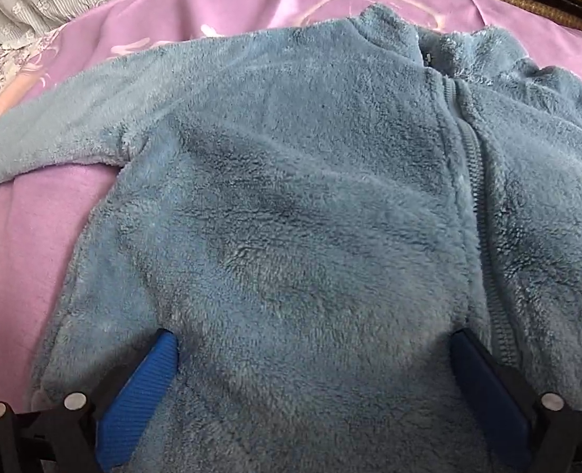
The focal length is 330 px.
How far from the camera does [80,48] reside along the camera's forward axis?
323 millimetres

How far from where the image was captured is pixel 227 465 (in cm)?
8.0

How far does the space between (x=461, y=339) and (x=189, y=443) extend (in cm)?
9.2

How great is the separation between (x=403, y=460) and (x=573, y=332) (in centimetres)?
7.5

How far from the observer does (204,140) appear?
14.6 centimetres

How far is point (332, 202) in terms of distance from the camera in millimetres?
121

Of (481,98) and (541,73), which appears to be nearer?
(481,98)

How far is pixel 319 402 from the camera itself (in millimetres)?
85

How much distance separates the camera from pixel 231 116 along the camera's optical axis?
161mm

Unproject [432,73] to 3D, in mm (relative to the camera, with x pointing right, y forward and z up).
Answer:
(90, 178, 107)

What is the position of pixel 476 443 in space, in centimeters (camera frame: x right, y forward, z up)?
(5.4, 7.0, -6.1)

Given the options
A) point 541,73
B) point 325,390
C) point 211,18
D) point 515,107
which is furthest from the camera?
point 211,18

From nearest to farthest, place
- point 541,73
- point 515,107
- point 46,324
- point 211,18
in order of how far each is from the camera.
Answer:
point 46,324 → point 515,107 → point 541,73 → point 211,18

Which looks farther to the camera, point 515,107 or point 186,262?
point 515,107

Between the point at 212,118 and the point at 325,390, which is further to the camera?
the point at 212,118

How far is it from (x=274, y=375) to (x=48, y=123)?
23.3cm

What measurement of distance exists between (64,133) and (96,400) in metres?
0.177

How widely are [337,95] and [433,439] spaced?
6.73 inches

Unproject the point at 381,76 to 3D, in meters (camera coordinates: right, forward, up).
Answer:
(0.055, 0.182, 0.101)

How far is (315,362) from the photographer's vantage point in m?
0.092

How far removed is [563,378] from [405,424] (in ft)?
0.189

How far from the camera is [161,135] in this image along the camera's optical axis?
151mm

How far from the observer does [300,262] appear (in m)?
0.110
